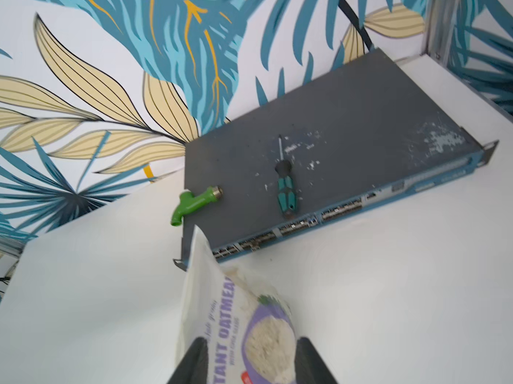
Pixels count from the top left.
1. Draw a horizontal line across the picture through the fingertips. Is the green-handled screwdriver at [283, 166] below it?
no
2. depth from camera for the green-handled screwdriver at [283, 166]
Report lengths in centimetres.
39.1 centimeters
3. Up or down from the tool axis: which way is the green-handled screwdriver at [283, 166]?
down
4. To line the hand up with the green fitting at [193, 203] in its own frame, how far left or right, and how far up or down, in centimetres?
left by 10.3 centimeters, down by 9.8 centimeters
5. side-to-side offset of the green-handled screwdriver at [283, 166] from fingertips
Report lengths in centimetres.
right by 5.0 centimeters
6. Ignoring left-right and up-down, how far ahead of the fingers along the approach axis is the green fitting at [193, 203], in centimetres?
33.3 centimeters
